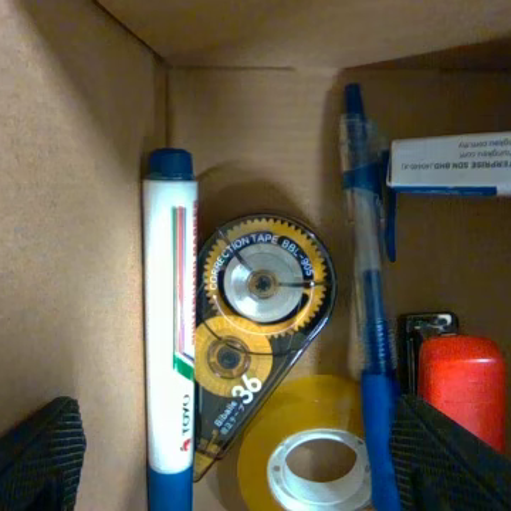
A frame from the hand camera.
Do we move right or left to line up with the blue pen located at <362, 185>?
Answer:
Right for the blue pen located at <362, 185>.
gripper pushed 3.7 centimeters where it points... still short of the blue pen located at <362, 185>?
Answer:
yes
fingers to the yellow tape roll located at <312, 405> how far
No need to be exact.
Answer:
roughly 7 centimeters
For the hand to aim right at the blue pen located at <362, 185>, up or down according to its camera?
Answer:
Up, in the camera frame.
